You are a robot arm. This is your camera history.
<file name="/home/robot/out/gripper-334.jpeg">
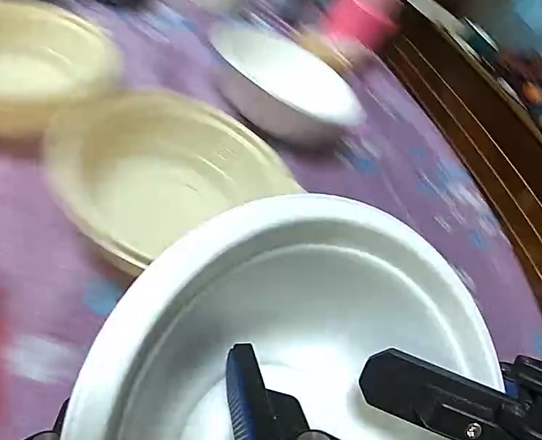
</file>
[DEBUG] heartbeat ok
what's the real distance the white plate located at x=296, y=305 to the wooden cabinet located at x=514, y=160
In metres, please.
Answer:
Approx. 1.13 meters.
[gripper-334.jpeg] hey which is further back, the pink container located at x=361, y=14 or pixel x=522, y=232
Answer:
Pixel x=522, y=232.
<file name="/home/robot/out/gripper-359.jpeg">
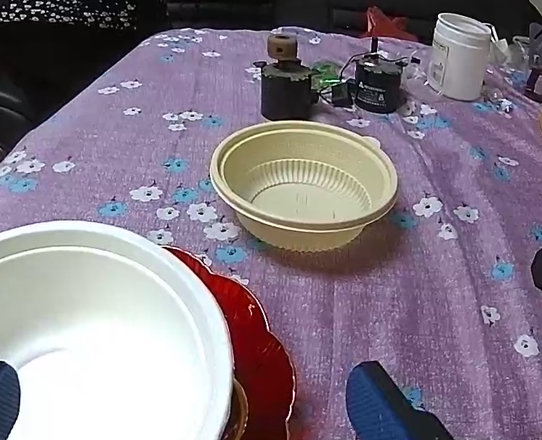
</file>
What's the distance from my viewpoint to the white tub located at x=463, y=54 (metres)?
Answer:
Approx. 0.54 meters.
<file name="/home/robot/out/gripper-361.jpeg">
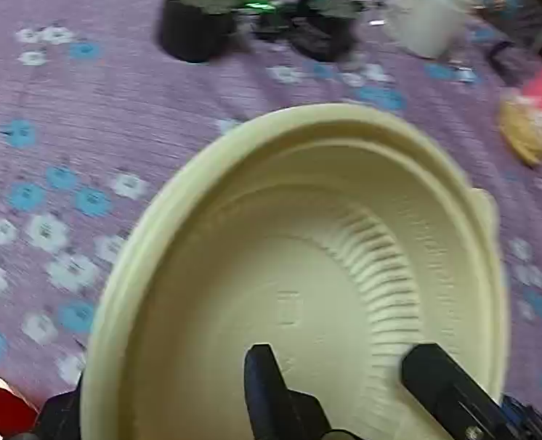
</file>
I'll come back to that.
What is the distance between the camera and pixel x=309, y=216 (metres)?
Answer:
Approx. 0.14 meters.
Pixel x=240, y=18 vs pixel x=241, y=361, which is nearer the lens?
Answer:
Pixel x=241, y=361.
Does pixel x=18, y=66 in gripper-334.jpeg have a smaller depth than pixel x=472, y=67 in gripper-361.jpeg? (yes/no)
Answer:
Yes.
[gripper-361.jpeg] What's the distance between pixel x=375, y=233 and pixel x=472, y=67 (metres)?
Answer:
Approx. 0.48 meters.
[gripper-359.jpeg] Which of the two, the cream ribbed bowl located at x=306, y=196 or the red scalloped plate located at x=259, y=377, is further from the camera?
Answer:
The cream ribbed bowl.
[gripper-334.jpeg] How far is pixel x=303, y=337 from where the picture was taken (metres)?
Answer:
Approx. 0.14 meters.
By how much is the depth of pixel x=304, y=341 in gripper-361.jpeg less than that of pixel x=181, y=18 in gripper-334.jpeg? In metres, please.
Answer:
0.36 meters.
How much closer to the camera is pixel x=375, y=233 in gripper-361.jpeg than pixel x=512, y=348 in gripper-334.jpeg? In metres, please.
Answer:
0.25 meters.
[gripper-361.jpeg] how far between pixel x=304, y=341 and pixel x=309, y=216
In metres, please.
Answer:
Approx. 0.04 meters.
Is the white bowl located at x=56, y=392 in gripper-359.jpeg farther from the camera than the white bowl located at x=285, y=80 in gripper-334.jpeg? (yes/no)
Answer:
No.
